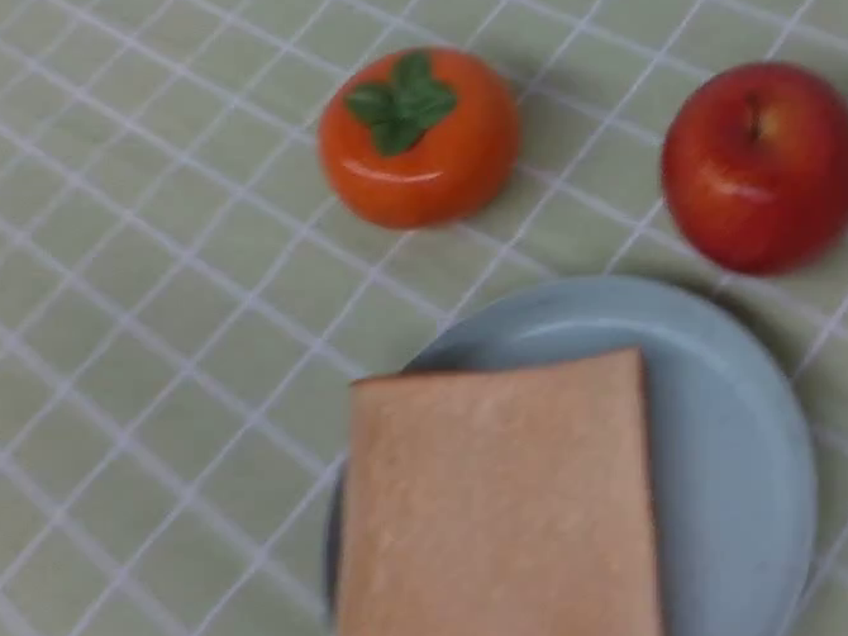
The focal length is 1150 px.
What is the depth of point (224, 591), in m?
0.47
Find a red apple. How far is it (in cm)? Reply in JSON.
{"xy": [763, 157], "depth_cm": 41.9}
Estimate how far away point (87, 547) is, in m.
0.50
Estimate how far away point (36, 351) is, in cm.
56.9
